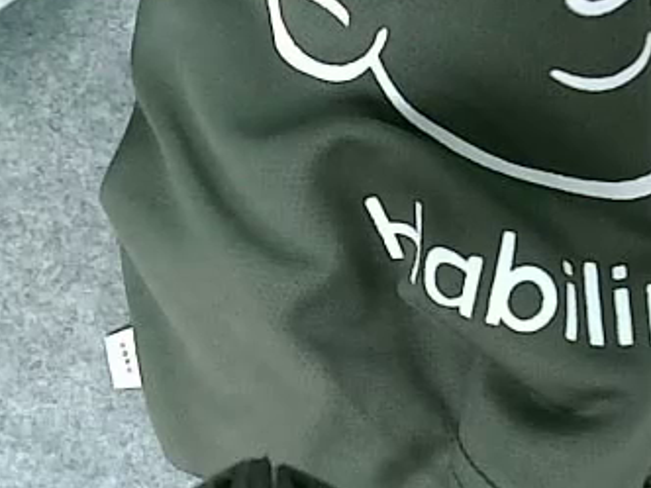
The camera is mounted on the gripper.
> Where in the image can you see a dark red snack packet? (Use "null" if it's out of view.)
null
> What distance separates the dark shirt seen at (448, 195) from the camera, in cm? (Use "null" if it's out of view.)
15.7 cm
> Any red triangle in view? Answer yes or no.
no
